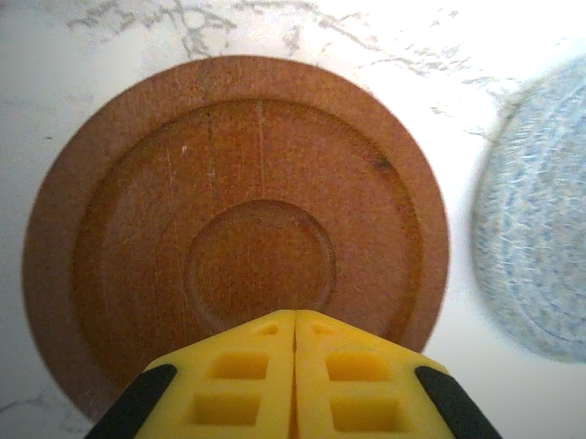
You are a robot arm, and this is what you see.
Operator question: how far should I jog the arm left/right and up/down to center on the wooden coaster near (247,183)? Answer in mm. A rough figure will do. 13 to the left / 35 up
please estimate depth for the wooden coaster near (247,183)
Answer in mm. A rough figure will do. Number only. 92
